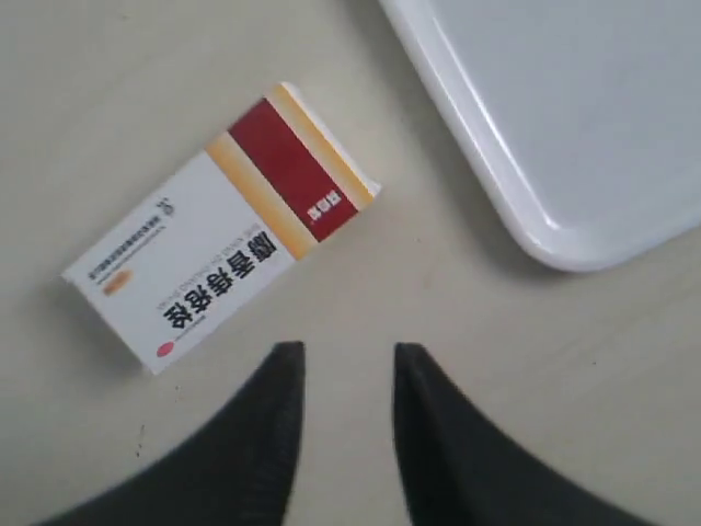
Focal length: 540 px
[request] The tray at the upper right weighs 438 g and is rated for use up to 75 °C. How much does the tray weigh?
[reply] The tray weighs 438 g.
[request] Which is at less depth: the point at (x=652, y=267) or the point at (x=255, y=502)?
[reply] the point at (x=255, y=502)
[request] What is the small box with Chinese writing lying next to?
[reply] a tray with rounded corners
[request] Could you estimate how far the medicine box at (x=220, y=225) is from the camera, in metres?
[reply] 0.221 m
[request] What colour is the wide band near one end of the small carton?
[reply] The wide band is dark red.
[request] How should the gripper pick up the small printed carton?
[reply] gently across its narrow width, without crushing it
